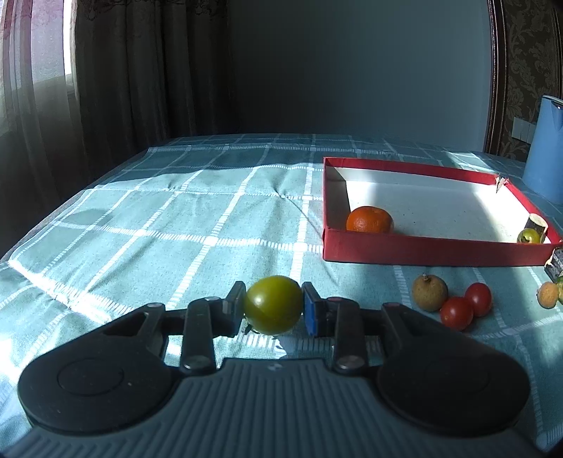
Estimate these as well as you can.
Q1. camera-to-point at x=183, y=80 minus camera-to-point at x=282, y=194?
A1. approx. 534 millimetres

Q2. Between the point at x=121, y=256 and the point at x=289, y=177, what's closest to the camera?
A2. the point at x=121, y=256

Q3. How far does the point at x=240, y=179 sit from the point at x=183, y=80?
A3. approx. 764 millimetres

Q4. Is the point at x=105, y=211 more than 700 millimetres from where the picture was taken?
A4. nope

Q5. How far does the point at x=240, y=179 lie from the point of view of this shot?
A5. approx. 382 millimetres

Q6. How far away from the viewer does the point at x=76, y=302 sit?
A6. approx. 175 millimetres

